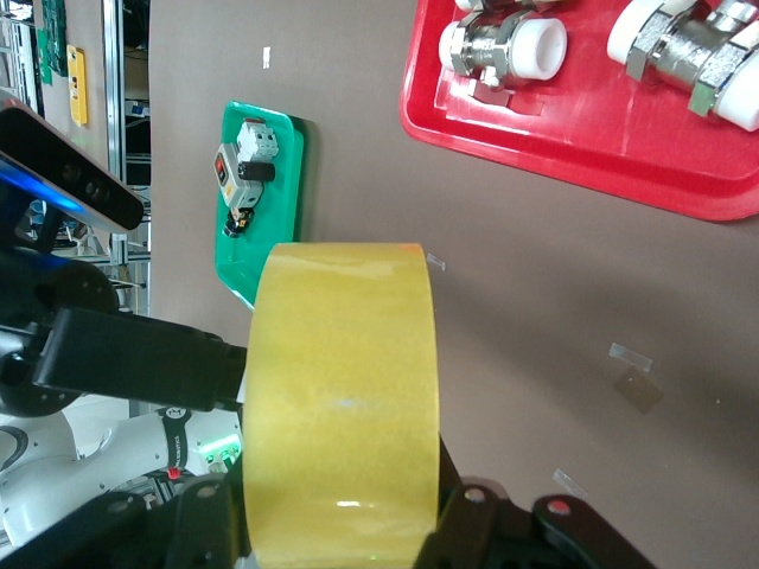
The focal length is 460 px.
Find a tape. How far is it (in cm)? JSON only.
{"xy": [340, 456], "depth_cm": 11.8}
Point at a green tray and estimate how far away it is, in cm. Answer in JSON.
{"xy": [241, 257], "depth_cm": 86.8}
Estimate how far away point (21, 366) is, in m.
0.174
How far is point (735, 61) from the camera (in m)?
0.240
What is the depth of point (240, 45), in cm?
80.2
